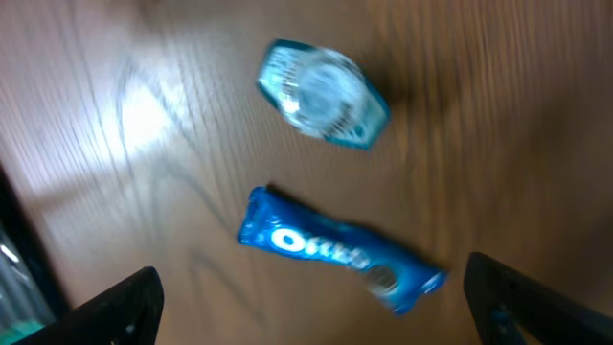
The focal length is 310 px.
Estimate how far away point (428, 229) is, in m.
0.30
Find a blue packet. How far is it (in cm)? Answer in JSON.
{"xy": [290, 231], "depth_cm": 27.3}
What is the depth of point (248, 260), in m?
0.32
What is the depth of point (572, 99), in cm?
26.9
